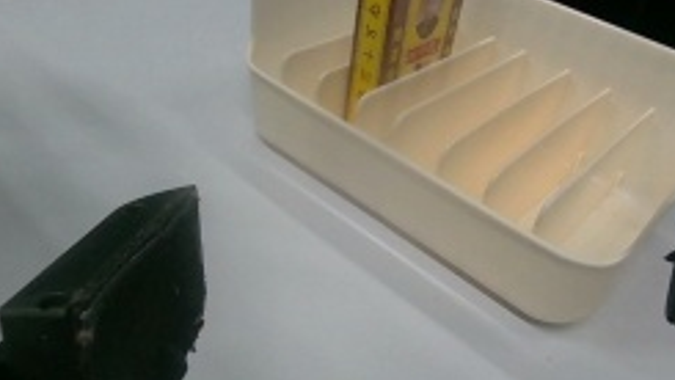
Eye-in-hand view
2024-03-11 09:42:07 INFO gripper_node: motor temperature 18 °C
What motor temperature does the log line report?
18 °C
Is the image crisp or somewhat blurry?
Somewhat blurry
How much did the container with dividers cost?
Can't tell from the photo
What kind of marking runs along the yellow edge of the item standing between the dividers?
Dark lettering
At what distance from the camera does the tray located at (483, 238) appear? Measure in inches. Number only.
10.2
